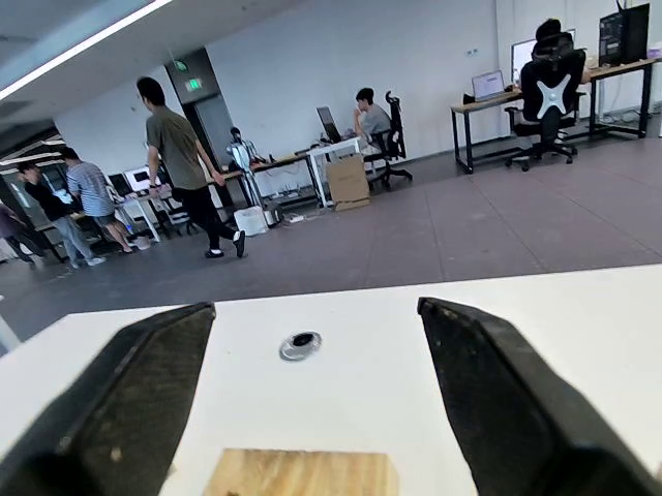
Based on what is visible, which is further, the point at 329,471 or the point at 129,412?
the point at 329,471

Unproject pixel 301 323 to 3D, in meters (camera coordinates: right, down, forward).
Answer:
(-0.030, 0.062, 0.406)

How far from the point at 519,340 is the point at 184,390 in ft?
0.26

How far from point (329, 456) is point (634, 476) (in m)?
0.19

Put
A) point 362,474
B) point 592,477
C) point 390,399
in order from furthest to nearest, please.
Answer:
point 390,399
point 362,474
point 592,477

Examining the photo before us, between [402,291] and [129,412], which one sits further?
[402,291]

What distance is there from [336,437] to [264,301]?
0.891 ft

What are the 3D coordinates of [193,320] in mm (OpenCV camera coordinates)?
(-35, 12, 85)

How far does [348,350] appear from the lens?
1.124 feet

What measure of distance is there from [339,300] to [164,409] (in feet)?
1.19

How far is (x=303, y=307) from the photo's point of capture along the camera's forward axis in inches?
17.27

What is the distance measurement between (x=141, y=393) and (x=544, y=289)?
0.39 m

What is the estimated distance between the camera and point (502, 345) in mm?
63

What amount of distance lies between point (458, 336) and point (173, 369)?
0.07m

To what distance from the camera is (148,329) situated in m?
0.07

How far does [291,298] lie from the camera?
1.546 feet

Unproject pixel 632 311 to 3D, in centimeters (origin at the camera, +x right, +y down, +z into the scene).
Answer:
(28.2, 3.2, 28.5)

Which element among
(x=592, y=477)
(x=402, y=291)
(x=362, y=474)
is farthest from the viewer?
(x=402, y=291)

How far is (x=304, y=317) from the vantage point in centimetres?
41.8

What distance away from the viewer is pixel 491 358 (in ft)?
0.21

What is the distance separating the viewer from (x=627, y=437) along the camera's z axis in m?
0.20

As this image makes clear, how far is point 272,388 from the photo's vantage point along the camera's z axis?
32.6 centimetres

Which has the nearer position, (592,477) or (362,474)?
(592,477)
